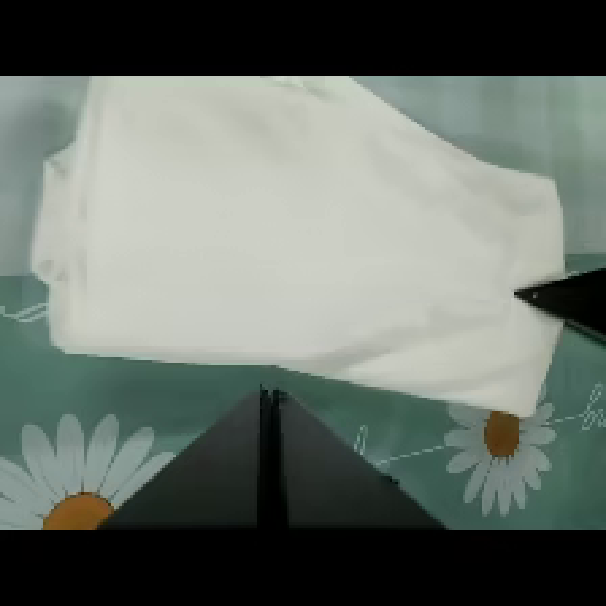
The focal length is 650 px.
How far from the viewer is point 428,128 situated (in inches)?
17.96

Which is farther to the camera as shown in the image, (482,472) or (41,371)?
(482,472)

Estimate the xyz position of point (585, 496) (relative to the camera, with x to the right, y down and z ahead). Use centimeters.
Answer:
(24.7, 14.9, 53.0)

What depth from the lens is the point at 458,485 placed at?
1.507ft

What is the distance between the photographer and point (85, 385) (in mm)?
331

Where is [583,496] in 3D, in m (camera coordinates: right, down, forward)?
(0.244, 0.149, 0.528)

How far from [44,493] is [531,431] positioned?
1.171 ft

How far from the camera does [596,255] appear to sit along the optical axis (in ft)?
1.792

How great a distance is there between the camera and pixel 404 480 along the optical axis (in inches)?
17.15

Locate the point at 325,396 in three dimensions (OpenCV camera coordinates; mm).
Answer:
(27, 52, 405)

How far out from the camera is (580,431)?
52.8cm

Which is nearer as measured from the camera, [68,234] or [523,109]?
[68,234]

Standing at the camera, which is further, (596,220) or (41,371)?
(596,220)

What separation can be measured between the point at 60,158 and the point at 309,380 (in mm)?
190

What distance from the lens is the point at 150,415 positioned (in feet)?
1.142

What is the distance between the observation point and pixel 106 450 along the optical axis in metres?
0.335

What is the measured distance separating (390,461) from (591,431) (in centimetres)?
21.1

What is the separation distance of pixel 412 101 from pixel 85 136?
23.1cm

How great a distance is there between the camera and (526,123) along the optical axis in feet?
1.663

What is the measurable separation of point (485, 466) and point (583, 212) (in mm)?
230
